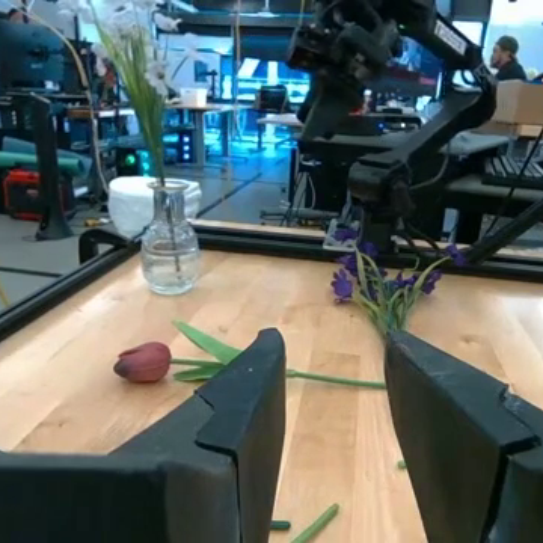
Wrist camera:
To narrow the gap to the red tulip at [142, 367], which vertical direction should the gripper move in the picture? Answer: down
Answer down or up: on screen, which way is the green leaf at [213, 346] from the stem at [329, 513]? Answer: up
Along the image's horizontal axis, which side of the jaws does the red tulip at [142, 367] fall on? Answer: left
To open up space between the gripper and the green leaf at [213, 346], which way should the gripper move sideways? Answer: right
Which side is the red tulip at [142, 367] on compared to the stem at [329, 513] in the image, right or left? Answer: left
